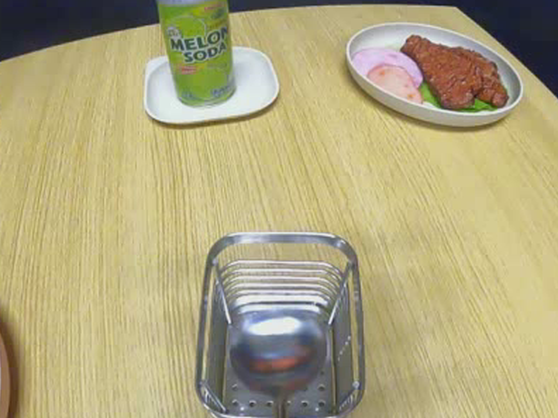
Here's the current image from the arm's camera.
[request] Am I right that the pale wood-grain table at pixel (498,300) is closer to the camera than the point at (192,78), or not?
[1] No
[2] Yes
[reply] 2
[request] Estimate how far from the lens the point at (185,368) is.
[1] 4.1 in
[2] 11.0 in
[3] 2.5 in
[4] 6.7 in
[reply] 2
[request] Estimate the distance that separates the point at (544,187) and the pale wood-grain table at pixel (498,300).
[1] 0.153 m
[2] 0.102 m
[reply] 1
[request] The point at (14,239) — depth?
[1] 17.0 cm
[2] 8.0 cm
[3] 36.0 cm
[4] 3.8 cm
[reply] 3
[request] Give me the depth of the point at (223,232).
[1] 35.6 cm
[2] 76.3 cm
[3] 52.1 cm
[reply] 1
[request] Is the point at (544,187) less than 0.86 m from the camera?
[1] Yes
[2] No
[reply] 1
